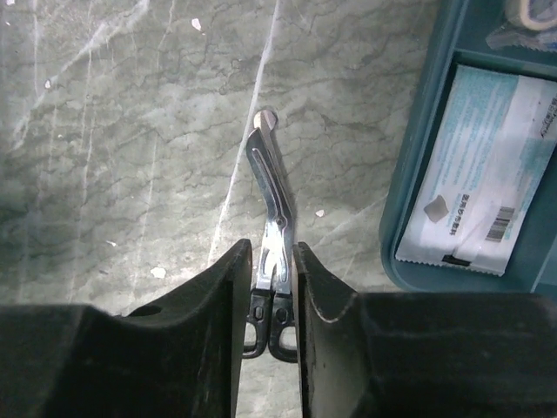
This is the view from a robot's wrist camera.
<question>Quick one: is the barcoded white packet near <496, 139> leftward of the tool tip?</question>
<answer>no</answer>
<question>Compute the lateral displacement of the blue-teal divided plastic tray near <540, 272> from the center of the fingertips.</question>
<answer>right: 4.9 inches</answer>
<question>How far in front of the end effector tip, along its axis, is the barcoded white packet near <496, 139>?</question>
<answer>1.8 inches</answer>
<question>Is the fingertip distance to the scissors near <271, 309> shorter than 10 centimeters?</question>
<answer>yes</answer>
